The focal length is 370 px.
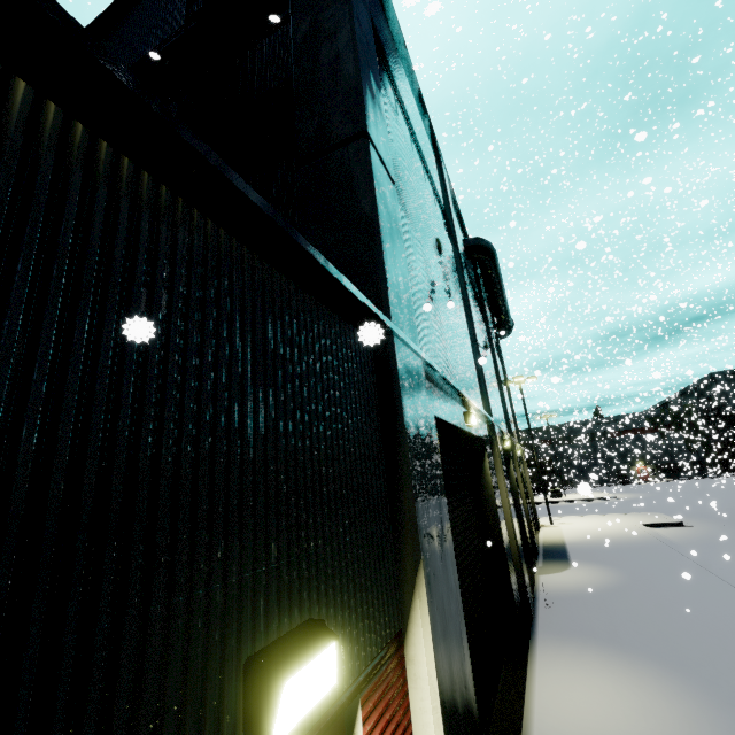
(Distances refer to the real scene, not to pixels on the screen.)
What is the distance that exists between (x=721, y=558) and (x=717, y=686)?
1108 centimetres

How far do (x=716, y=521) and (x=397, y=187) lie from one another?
1056 inches

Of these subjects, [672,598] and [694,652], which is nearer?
[694,652]

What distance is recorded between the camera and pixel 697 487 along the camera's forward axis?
1588 inches

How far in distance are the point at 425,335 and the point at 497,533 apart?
5.89 m

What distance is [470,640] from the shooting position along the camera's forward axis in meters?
5.64

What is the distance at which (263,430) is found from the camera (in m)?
1.87

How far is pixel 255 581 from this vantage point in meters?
1.61

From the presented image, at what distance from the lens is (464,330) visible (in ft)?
34.8

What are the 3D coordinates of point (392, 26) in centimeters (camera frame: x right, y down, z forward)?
(65, -893, 964)

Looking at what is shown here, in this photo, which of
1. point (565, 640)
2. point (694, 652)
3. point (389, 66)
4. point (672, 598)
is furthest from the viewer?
point (672, 598)

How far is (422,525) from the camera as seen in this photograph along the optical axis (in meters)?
3.10

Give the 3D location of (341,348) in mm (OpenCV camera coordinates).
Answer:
(-204, -150, 2900)

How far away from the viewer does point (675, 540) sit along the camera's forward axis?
56.6ft

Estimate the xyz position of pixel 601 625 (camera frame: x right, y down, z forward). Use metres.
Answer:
(5.33, 5.88, 8.38)

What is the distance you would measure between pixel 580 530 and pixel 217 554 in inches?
975

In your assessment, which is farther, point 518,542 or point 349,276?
point 518,542

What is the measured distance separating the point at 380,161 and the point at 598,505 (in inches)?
1560

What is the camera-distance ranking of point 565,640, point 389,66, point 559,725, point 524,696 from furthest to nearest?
point 389,66 → point 565,640 → point 524,696 → point 559,725

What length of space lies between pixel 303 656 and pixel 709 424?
89.7 meters

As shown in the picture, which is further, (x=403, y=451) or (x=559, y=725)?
(x=559, y=725)

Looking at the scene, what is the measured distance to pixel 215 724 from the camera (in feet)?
4.28

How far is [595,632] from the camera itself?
8.06 m
